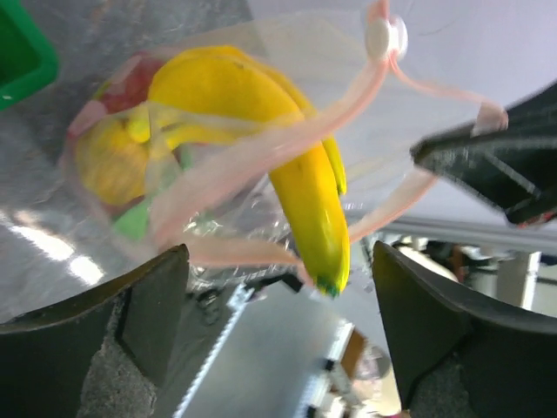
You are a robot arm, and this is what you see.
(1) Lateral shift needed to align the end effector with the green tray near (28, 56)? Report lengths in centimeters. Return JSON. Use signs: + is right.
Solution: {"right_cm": -18.0}
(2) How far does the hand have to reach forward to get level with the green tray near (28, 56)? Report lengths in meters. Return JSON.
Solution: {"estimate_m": 0.158}
